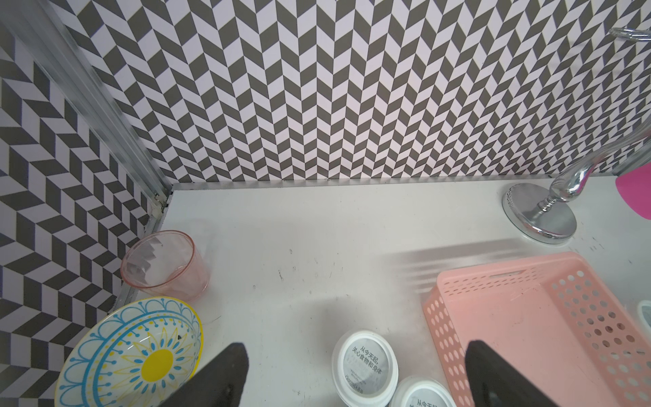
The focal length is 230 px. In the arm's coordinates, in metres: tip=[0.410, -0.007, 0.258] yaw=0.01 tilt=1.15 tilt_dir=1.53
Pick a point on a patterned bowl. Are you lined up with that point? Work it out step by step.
Patterned bowl: at (134, 358)
Where the gripper would land if lowered vertically: (318, 389)
Error right in the picture ~ -0.219 m
Error up in the picture ~ 0.024 m
Picture right, in the arm's axes = (cos(yaw), sin(yaw)) = (cos(0.01), sin(0.01)) = (1.000, 0.010)
Picture up, in the arm's axes = (-sin(yaw), cos(yaw)) = (-0.010, 1.000)
Move = error right * picture right + error up * picture up = -0.219 * (1.000, 0.010) + 0.024 * (-0.010, 1.000) = (-0.219, 0.022) m
Goal = tip + move = (0.410, -0.007) + (-0.219, 0.022) = (0.191, 0.015) m
Distance to move = sqrt((-0.219)**2 + 0.022**2) = 0.220 m
Lined up (within 0.02 m)? 0.220 >= 0.02, so no
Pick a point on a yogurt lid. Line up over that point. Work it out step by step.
Yogurt lid: at (419, 392)
Where the gripper would land if lowered vertically: (318, 389)
Error right in the picture ~ 0.100 m
Error up in the picture ~ -0.006 m
Picture right, in the arm's axes = (cos(yaw), sin(yaw)) = (cos(0.01), sin(0.01)) = (1.000, 0.010)
Picture up, in the arm's axes = (-sin(yaw), cos(yaw)) = (-0.010, 1.000)
Move = error right * picture right + error up * picture up = 0.100 * (1.000, 0.010) + (-0.006) * (-0.010, 1.000) = (0.100, -0.005) m
Goal = tip + move = (0.410, -0.007) + (0.100, -0.005) = (0.510, -0.012) m
Distance to move = sqrt(0.100**2 + (-0.005)**2) = 0.100 m
Lined up to begin with (within 0.02 m)? 0.100 >= 0.02, so no
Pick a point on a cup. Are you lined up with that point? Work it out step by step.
Cup: at (154, 259)
Where the gripper would land if lowered vertically: (318, 389)
Error right in the picture ~ -0.231 m
Error up in the picture ~ 0.127 m
Picture right, in the arm's axes = (cos(yaw), sin(yaw)) = (cos(0.01), sin(0.01)) = (1.000, 0.010)
Picture up, in the arm's axes = (-sin(yaw), cos(yaw)) = (-0.010, 1.000)
Move = error right * picture right + error up * picture up = -0.231 * (1.000, 0.010) + 0.127 * (-0.010, 1.000) = (-0.232, 0.125) m
Goal = tip + move = (0.410, -0.007) + (-0.232, 0.125) = (0.178, 0.118) m
Distance to move = sqrt((-0.232)**2 + 0.125**2) = 0.264 m
Lined up (within 0.02 m)? 0.264 >= 0.02, so no
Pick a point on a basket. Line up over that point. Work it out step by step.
Basket: at (539, 307)
Where the gripper would land if lowered vertically: (318, 389)
Error right in the picture ~ 0.362 m
Error up in the picture ~ 0.107 m
Picture right, in the arm's axes = (cos(yaw), sin(yaw)) = (cos(0.01), sin(0.01)) = (1.000, 0.010)
Picture up, in the arm's axes = (-sin(yaw), cos(yaw)) = (-0.010, 1.000)
Move = error right * picture right + error up * picture up = 0.362 * (1.000, 0.010) + 0.107 * (-0.010, 1.000) = (0.361, 0.111) m
Goal = tip + move = (0.410, -0.007) + (0.361, 0.111) = (0.771, 0.104) m
Distance to move = sqrt(0.361**2 + 0.111**2) = 0.378 m
Lined up to begin with (within 0.02 m)? 0.378 >= 0.02, so no
